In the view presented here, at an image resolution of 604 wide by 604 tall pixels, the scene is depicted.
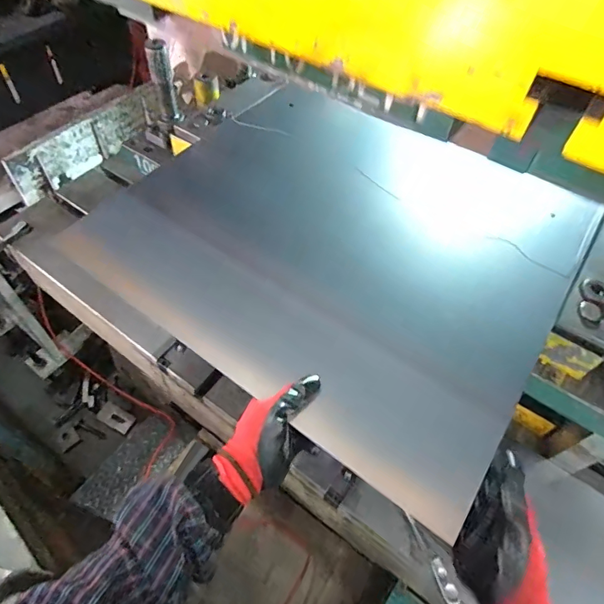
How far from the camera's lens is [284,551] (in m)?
1.240

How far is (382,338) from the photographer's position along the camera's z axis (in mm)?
1028

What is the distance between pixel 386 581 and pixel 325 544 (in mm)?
180

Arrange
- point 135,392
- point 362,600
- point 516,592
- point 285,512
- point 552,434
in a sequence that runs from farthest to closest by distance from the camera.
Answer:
1. point 135,392
2. point 285,512
3. point 362,600
4. point 552,434
5. point 516,592

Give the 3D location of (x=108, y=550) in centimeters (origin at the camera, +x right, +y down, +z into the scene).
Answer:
(-16.5, 21.1, 37.0)

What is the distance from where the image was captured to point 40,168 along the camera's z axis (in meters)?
1.082

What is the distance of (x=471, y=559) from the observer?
1.440 feet

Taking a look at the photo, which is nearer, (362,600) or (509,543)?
(509,543)

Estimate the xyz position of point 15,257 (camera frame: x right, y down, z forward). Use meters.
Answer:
(-0.683, -0.106, 1.000)

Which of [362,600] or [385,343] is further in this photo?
[362,600]

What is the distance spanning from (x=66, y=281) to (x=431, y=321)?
2.964ft

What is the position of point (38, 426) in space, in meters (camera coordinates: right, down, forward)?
(-1.059, 0.497, 1.719)

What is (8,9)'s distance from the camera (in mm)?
1005

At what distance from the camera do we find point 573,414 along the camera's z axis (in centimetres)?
64.7

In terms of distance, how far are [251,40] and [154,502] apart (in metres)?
0.430

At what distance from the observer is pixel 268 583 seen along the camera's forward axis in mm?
1199

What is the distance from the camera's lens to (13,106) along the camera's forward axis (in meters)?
1.181

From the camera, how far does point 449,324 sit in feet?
3.127

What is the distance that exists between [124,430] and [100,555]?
1.478 metres

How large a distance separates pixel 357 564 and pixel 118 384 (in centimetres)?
113.0

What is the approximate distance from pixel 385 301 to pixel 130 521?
2.446ft

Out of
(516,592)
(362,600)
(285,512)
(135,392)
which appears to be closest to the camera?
(516,592)

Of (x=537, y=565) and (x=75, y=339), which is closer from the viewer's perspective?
(x=537, y=565)
